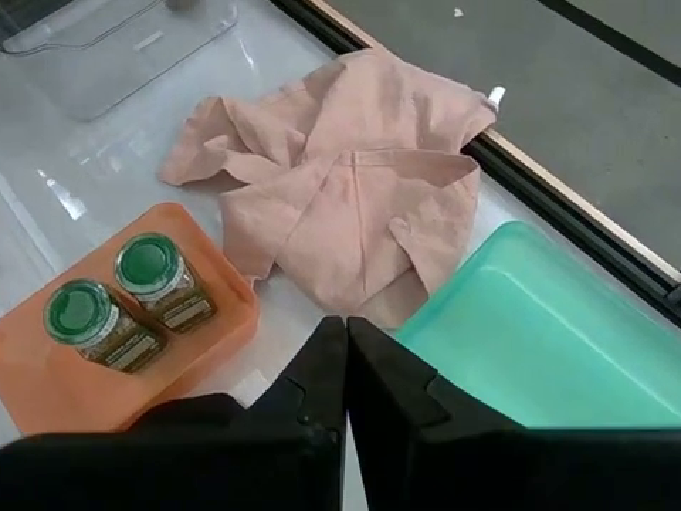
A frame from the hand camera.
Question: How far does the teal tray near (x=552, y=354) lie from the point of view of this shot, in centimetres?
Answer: 37.0

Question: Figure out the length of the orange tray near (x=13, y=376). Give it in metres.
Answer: 0.187

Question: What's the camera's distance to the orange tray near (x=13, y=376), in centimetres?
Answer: 34.7

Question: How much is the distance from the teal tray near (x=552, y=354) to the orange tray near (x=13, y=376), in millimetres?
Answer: 422

